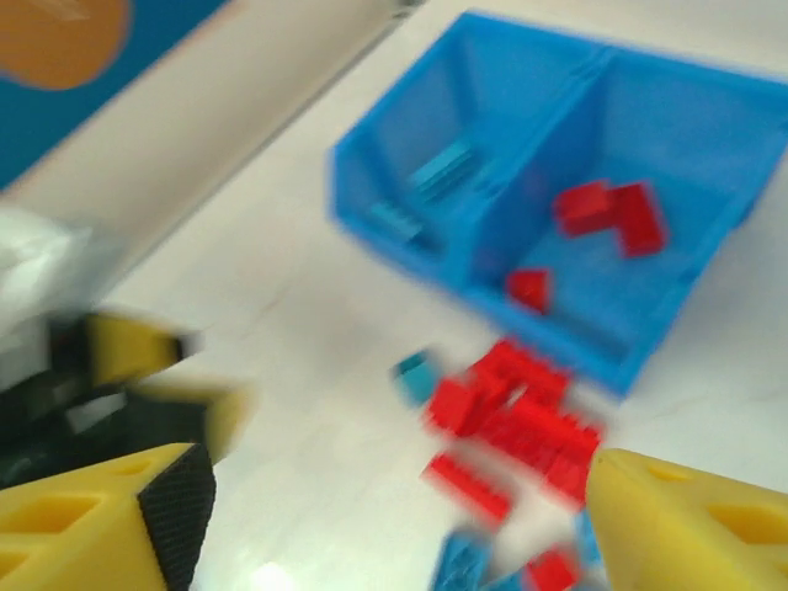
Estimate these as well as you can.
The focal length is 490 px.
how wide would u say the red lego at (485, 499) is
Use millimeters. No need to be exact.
21 mm
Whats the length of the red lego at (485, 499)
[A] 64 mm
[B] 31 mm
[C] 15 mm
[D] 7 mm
A
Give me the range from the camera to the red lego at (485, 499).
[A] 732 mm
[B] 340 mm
B
